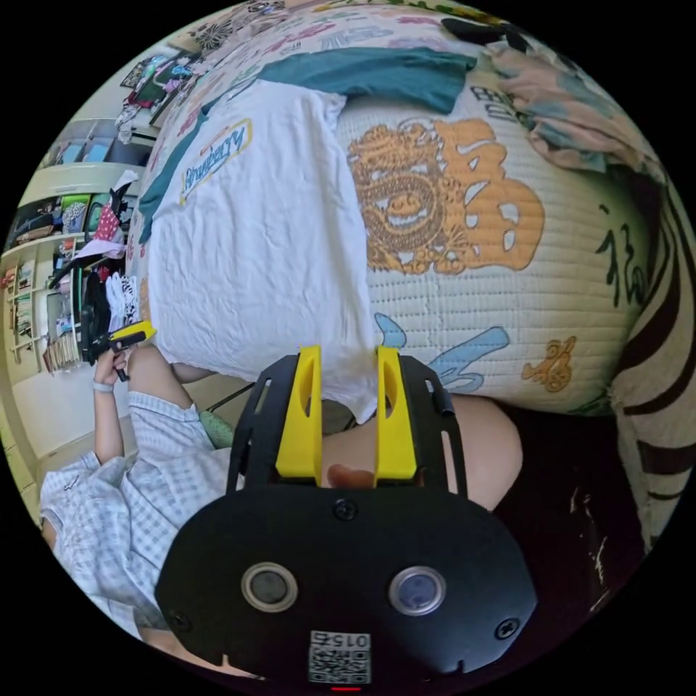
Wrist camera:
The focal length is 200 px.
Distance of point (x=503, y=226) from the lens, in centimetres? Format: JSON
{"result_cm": 11.3}

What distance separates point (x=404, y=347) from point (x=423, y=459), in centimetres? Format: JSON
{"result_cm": 11.4}

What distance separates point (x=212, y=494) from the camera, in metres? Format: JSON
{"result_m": 0.201}

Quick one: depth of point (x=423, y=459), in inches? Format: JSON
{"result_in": 2.4}

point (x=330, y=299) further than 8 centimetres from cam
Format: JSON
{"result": true}

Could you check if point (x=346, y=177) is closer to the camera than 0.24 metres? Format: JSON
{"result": true}

